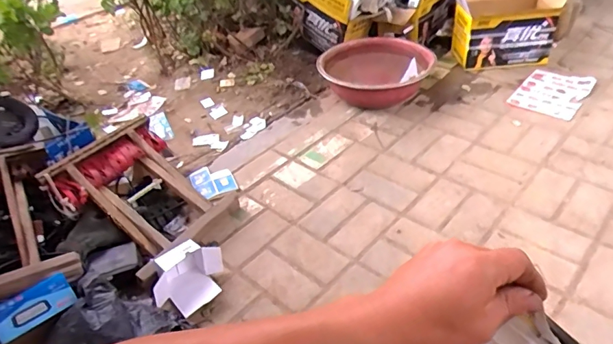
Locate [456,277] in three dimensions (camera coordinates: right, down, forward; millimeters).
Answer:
(100, 70, 298)

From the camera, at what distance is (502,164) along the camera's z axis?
1.243m

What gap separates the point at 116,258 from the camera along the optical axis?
1007mm

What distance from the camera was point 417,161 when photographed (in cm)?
129.2

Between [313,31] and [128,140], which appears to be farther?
[313,31]

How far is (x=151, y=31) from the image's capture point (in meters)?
2.333

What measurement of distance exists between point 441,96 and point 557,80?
1.364 feet

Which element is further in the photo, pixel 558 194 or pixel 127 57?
pixel 127 57

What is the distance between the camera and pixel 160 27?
89.39 inches

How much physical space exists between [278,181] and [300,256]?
0.901ft

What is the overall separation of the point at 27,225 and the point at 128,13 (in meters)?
1.677

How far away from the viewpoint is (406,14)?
165.7 centimetres

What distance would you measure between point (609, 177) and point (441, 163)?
42.6cm

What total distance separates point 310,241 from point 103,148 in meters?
0.575

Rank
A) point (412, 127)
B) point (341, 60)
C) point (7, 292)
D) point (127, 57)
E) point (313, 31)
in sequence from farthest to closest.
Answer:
point (127, 57)
point (313, 31)
point (341, 60)
point (412, 127)
point (7, 292)

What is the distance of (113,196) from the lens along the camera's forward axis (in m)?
1.100

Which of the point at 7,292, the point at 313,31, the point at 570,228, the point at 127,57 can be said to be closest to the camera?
the point at 7,292

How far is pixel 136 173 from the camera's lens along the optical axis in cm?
117.5

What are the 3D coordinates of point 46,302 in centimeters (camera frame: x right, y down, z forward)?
(-49.9, 25.1, 85.6)

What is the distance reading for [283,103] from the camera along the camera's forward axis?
65.35 inches

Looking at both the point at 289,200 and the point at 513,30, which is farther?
the point at 513,30

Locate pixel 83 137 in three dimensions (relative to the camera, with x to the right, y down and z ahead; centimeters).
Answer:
(-63.4, -9.9, 126.8)

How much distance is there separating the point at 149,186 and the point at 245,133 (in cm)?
46.3
